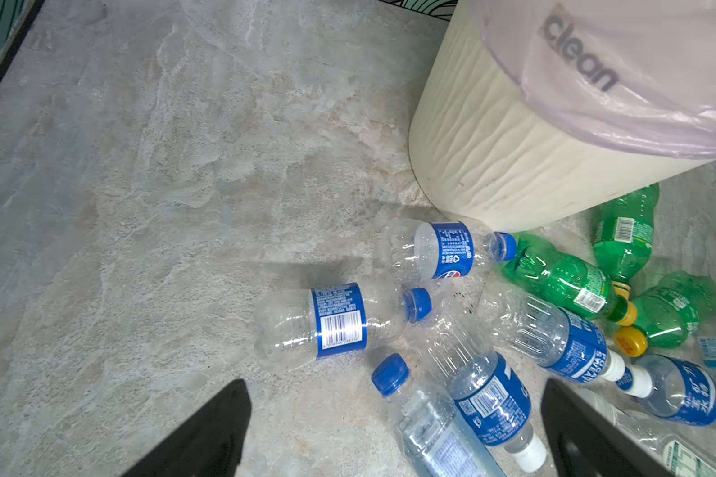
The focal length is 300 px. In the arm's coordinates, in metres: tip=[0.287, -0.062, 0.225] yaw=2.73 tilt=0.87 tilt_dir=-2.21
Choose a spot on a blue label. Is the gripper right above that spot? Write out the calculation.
Blue label: pixel (496, 409)
Where the gripper would land: (334, 363)
Error right in the picture: about 0.135 m
Error up in the picture: about -0.035 m
Picture right, in the arm's axes = (cos(yaw), sin(yaw)) = (cos(2.73), sin(2.73)) = (-0.916, 0.400)
Picture up, in the arm's axes = (-sin(yaw), cos(yaw)) = (-0.400, -0.916)
Move = error right * picture right + error up * picture up = 0.135 * (-0.916, 0.400) + (-0.035) * (-0.400, -0.916) = (-0.110, 0.086) m
New position = tip + move = (0.287, -0.062) + (-0.110, 0.086) = (0.177, 0.024) m
Distance to move = sqrt((-0.110)^2 + 0.086^2) = 0.140 m
Lined up (within 0.02 m)? 0.140 >= 0.02, so no
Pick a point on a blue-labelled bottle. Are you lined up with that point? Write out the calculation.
Blue-labelled bottle: pixel (442, 448)
Where the gripper would land: (334, 363)
Error right in the picture: about 0.086 m
Error up in the picture: about -0.060 m
Picture right, in the arm's axes = (cos(yaw), sin(yaw)) = (cos(2.73), sin(2.73)) = (-0.916, 0.400)
Picture up, in the arm's axes = (-sin(yaw), cos(yaw)) = (-0.400, -0.916)
Move = error right * picture right + error up * picture up = 0.086 * (-0.916, 0.400) + (-0.060) * (-0.400, -0.916) = (-0.055, 0.089) m
New position = tip + move = (0.287, -0.062) + (-0.055, 0.089) = (0.232, 0.027) m
Distance to move = sqrt((-0.055)^2 + 0.089^2) = 0.105 m
Lined up (within 0.02 m)? 0.105 >= 0.02, so no
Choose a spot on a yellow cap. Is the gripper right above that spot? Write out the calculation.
Yellow cap: pixel (628, 339)
Where the gripper would land: (334, 363)
Error right in the picture: about 0.332 m
Error up in the picture: about 0.017 m
Picture right, in the arm's axes = (cos(yaw), sin(yaw)) = (cos(2.73), sin(2.73)) = (-0.916, 0.400)
Picture up, in the arm's axes = (-sin(yaw), cos(yaw)) = (-0.400, -0.916)
Move = error right * picture right + error up * picture up = 0.332 * (-0.916, 0.400) + 0.017 * (-0.400, -0.916) = (-0.311, 0.117) m
New position = tip + move = (0.287, -0.062) + (-0.311, 0.117) = (-0.024, 0.055) m
Distance to move = sqrt((-0.311)^2 + 0.117^2) = 0.332 m
Lined up (within 0.02 m)? 0.332 >= 0.02, so no
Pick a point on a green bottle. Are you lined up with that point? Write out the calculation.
Green bottle: pixel (556, 276)
Where the gripper would land: (334, 363)
Error right in the picture: about 0.230 m
Error up in the picture: about 0.078 m
Picture right, in the arm's axes = (cos(yaw), sin(yaw)) = (cos(2.73), sin(2.73)) = (-0.916, 0.400)
Picture up, in the arm's axes = (-sin(yaw), cos(yaw)) = (-0.400, -0.916)
Move = error right * picture right + error up * picture up = 0.230 * (-0.916, 0.400) + 0.078 * (-0.400, -0.916) = (-0.242, 0.021) m
New position = tip + move = (0.287, -0.062) + (-0.242, 0.021) = (0.045, -0.041) m
Distance to move = sqrt((-0.242)^2 + 0.021^2) = 0.243 m
Lined up (within 0.02 m)? 0.243 >= 0.02, so no
